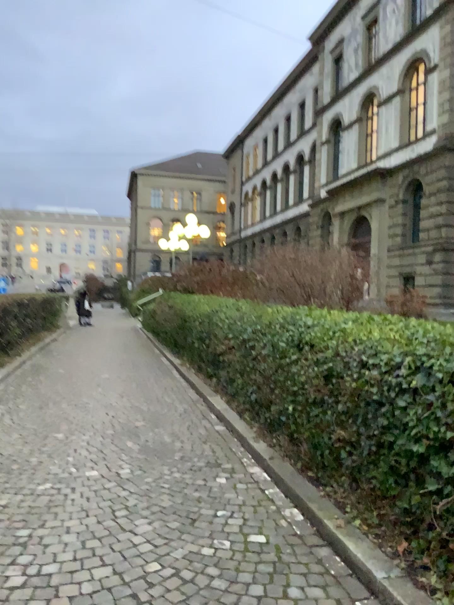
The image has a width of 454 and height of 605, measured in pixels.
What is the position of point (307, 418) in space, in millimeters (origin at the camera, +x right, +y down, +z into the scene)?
(662, 997, 4074)

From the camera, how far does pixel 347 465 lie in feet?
11.1

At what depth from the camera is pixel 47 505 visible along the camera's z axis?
3.35m

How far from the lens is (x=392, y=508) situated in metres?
2.88

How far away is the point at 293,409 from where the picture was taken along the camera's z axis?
173 inches

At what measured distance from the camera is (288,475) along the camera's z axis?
12.3 ft

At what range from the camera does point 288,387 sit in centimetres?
450

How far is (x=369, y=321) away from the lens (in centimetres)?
413

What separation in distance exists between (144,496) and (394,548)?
1.68 meters

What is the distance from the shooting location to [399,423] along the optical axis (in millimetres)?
2896

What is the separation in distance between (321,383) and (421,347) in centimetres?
104

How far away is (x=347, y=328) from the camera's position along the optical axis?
4055 mm

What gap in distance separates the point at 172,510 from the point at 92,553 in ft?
2.11

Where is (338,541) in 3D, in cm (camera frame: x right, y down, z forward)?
(64, 140, 285)

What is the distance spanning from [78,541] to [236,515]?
38.5 inches

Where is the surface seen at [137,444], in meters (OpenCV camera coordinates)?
(-0.82, 1.37, 4.63)
